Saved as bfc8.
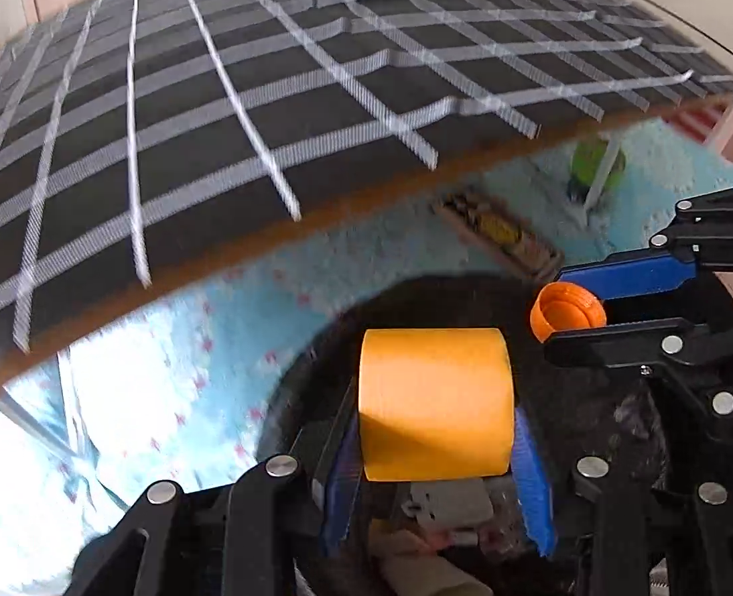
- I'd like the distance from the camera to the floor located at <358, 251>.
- roughly 16.9 in
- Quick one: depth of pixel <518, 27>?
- roughly 8.4 in
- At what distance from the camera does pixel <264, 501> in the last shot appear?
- roughly 2.7 in
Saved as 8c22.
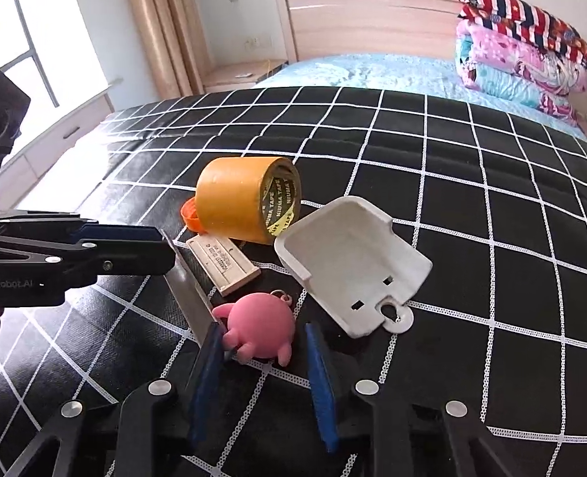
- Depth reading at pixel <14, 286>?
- roughly 2.8 in
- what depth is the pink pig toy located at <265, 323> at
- roughly 4.4 in
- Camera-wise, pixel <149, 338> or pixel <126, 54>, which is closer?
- pixel <149, 338>
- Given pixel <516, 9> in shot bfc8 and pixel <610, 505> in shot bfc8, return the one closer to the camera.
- pixel <610, 505> in shot bfc8
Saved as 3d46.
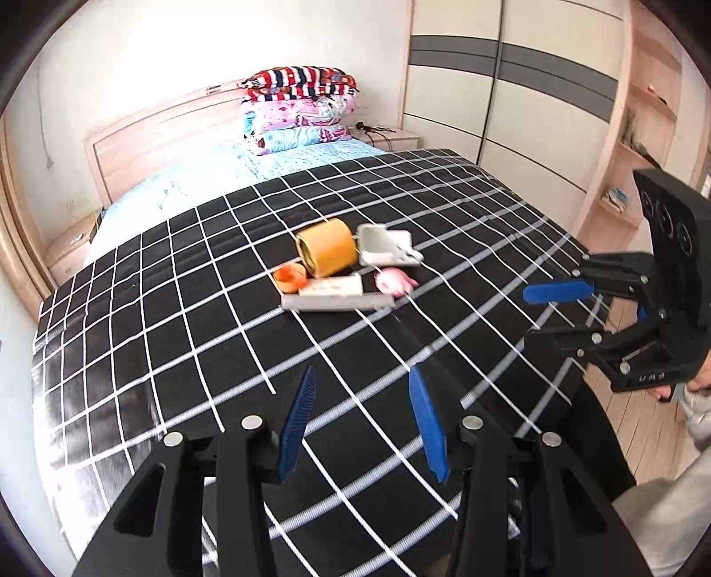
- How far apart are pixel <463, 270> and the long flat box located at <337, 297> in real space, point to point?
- roughly 5.6 in
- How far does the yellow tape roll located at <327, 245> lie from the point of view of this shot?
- roughly 9.0 in
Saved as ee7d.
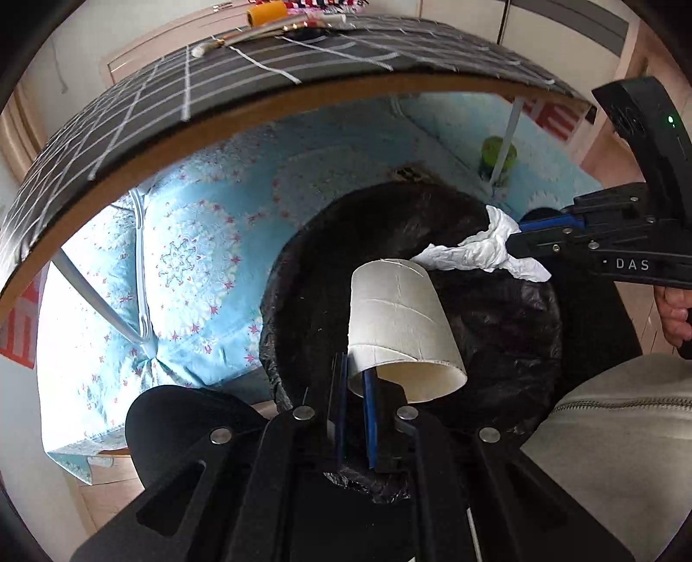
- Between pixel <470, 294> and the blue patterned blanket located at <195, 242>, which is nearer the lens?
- pixel <470, 294>
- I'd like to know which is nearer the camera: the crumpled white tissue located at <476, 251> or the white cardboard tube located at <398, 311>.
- the white cardboard tube
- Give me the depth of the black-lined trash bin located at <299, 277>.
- roughly 6.9 in
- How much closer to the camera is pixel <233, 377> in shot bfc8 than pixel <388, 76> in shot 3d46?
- 49.5 in
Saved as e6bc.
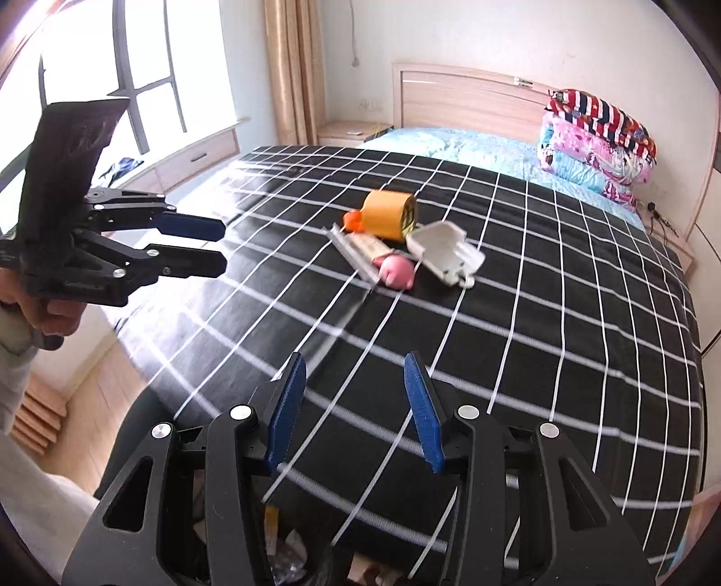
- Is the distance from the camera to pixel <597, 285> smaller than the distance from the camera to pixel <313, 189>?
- yep
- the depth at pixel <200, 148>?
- roughly 47.9 in
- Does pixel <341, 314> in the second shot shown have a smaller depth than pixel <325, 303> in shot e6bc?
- yep
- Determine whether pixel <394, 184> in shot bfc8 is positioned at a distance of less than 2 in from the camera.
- nope
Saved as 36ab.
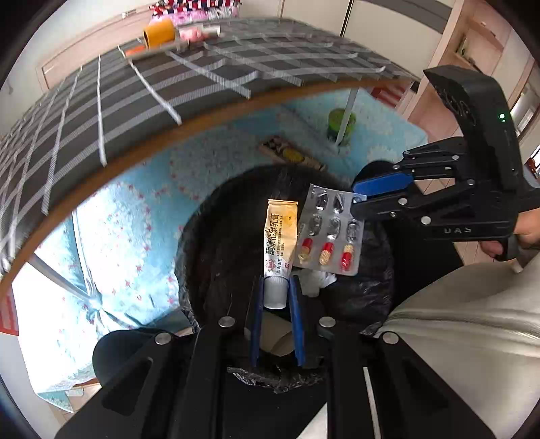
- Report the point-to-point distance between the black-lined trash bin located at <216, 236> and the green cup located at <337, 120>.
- roughly 16.6 in
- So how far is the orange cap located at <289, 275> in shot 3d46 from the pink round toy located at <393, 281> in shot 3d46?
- roughly 3.7 in
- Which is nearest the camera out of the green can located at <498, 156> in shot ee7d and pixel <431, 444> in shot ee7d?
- pixel <431, 444> in shot ee7d
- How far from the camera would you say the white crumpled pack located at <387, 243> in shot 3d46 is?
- roughly 11.3 in
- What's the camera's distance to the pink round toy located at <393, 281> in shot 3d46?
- roughly 9.1 in
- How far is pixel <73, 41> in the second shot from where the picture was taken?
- roughly 41.5 in
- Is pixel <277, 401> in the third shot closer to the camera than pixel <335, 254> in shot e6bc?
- yep
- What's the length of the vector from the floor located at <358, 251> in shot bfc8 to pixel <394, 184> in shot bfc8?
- roughly 11.9 in
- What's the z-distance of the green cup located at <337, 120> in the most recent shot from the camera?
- roughly 17.5 in
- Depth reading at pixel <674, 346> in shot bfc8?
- roughly 3.9 in
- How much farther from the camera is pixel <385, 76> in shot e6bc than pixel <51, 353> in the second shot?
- 54.8 in
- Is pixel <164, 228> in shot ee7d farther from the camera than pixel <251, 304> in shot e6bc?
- yep
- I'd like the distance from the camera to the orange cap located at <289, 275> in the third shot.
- roughly 9.5 in
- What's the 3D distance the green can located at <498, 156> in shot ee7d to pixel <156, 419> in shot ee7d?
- roughly 24.0 in
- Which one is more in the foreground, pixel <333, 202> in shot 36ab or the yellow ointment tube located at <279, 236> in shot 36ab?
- the yellow ointment tube located at <279, 236> in shot 36ab
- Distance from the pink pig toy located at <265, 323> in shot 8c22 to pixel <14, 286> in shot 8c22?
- roughly 3.9 in
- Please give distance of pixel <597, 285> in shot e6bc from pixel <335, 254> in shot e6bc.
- roughly 11.0 in
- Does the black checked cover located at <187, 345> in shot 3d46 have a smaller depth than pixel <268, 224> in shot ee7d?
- yep
